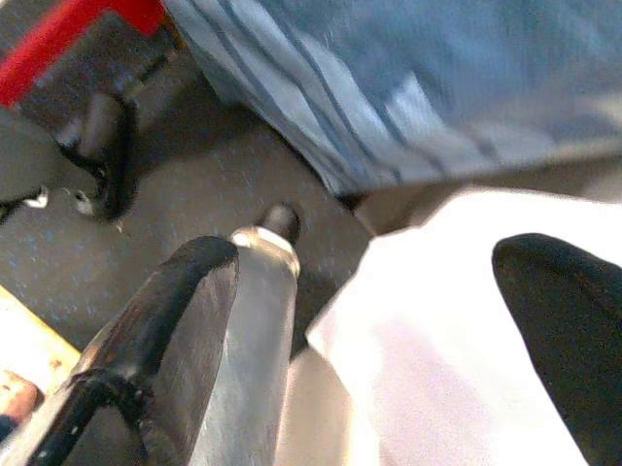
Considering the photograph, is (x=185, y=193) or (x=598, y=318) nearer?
(x=598, y=318)

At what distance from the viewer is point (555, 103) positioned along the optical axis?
0.180 meters

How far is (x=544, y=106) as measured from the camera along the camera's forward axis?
18.4cm

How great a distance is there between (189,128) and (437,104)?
488mm

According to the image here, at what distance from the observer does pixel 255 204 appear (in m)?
0.641

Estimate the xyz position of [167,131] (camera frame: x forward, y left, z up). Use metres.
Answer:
(0.617, 0.225, 0.153)

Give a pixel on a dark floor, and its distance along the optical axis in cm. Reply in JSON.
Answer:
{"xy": [186, 185], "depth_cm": 62.9}

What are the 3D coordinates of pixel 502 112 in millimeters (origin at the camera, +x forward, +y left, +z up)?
(200, -99, 60)

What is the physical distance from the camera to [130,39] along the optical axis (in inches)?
23.33

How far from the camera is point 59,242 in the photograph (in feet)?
2.046

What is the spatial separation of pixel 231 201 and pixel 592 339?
1.968 ft

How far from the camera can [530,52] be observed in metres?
0.159

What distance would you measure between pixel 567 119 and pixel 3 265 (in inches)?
29.99

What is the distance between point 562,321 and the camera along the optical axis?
76 mm

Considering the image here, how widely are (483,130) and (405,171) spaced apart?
10.1 centimetres

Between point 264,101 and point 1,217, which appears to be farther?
point 1,217

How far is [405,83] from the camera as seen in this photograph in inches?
8.49
